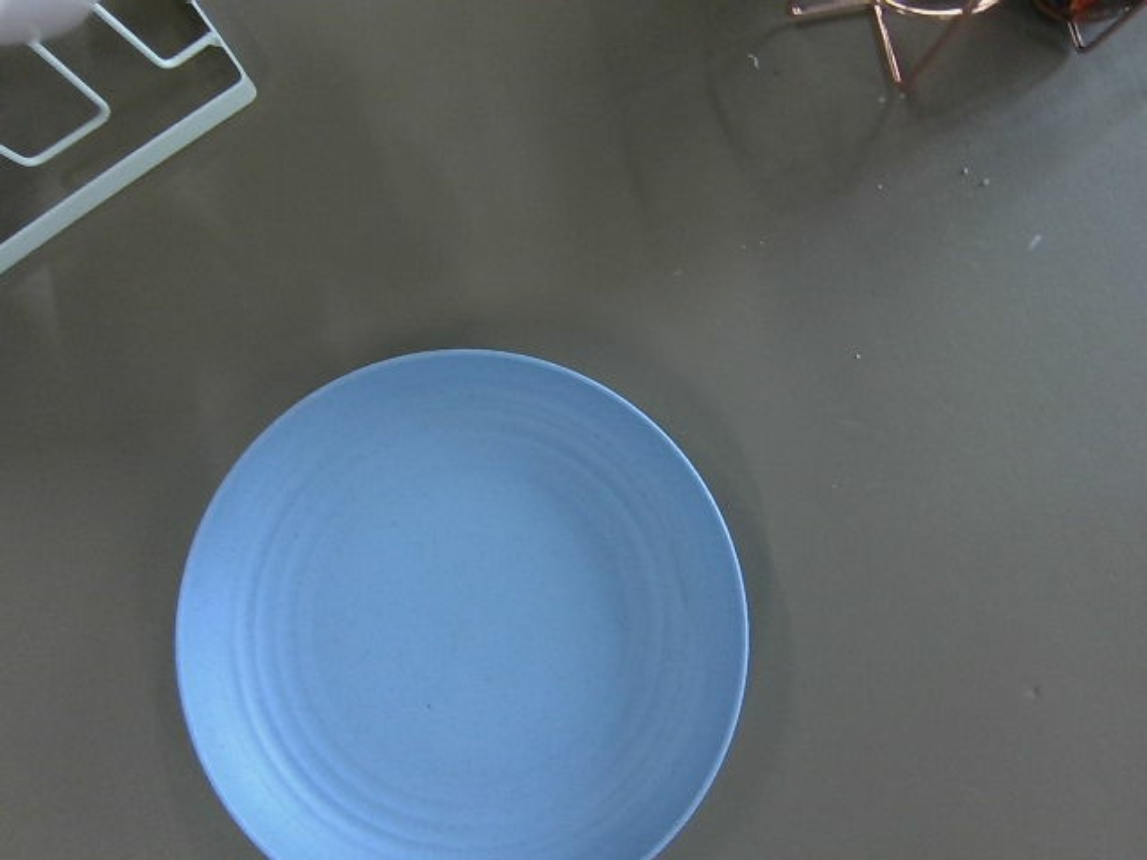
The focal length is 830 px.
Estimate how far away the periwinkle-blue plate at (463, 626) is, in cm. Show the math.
Actual span ≈ 23.3 cm
Opposite edges: (180, 605), (744, 605)
Apparent span = 744 − 180 = 564 px
Depth = focal length × actual span / apparent span = 830 × 23.3 / 564 = 34.3 cm
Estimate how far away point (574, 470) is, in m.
0.359
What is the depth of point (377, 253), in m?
0.390
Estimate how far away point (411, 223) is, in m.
0.391
